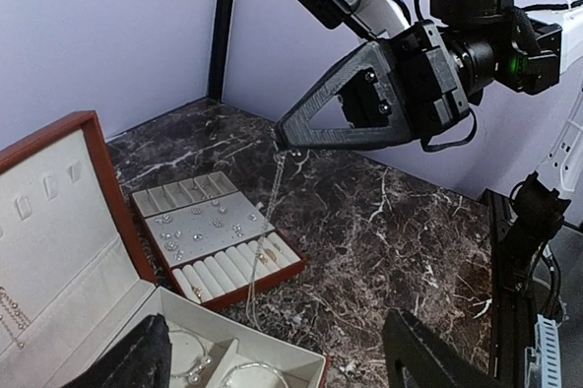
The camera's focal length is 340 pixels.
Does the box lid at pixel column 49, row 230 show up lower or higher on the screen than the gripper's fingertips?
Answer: higher
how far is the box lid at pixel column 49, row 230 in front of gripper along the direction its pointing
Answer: 0.098 m
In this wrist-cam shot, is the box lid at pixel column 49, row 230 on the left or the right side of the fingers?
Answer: left
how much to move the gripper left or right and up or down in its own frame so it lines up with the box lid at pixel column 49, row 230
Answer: left: 0.160 m, down: 0.045 m
